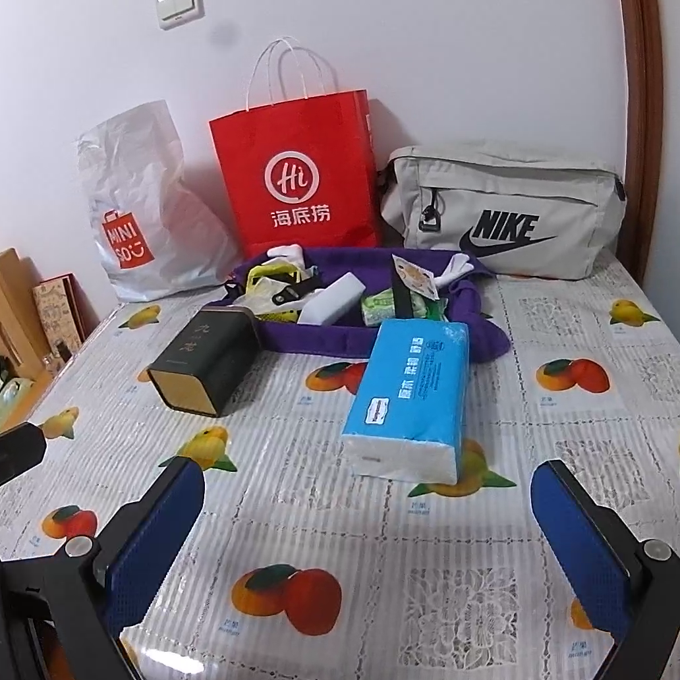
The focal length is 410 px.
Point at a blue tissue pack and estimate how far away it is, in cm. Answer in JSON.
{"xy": [410, 400], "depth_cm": 31.6}
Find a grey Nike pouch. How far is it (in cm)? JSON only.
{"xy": [505, 209], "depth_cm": 51.8}
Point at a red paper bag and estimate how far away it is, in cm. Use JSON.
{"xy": [298, 170], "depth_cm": 56.0}
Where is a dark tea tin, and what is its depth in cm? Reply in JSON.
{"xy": [205, 361], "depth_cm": 38.9}
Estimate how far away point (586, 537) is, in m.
0.08
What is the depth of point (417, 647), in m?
0.21
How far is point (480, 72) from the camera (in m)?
0.55
